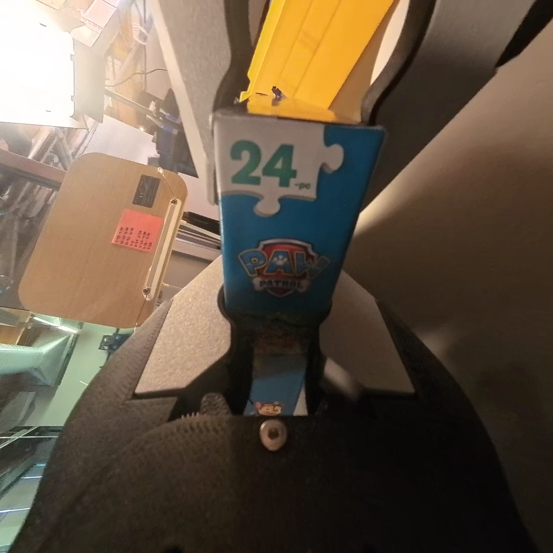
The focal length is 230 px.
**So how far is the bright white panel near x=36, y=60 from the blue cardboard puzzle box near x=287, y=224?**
97.0 centimeters

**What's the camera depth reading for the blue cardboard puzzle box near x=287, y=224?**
6.5 centimeters

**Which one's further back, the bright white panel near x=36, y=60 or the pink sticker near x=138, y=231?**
the bright white panel

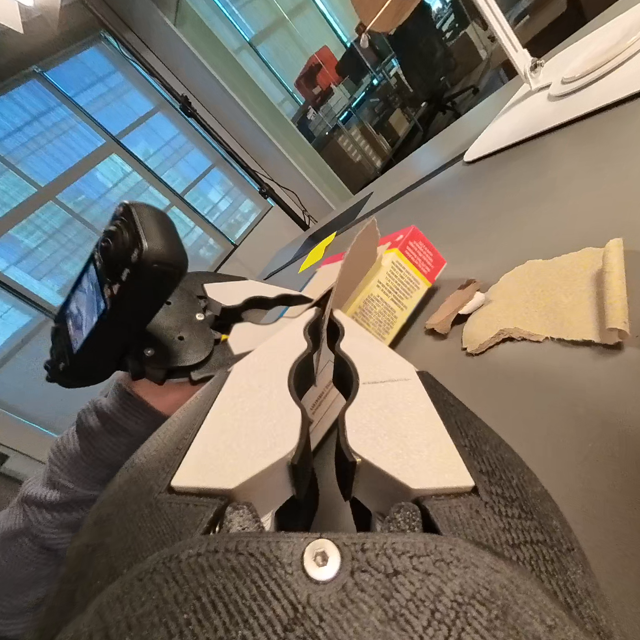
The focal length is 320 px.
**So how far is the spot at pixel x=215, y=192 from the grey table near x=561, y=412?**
380.5 centimeters

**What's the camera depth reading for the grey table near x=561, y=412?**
12.1 centimeters

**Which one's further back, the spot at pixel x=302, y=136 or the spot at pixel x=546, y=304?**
the spot at pixel x=302, y=136

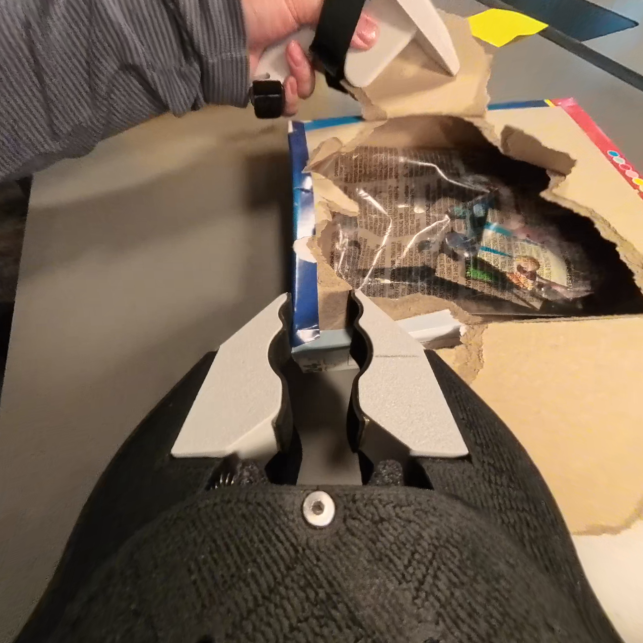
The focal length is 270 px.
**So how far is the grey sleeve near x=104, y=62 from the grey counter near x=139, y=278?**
13.7 centimeters

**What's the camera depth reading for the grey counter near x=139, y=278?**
19.7 centimeters

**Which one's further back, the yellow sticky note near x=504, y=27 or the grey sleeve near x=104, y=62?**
the yellow sticky note

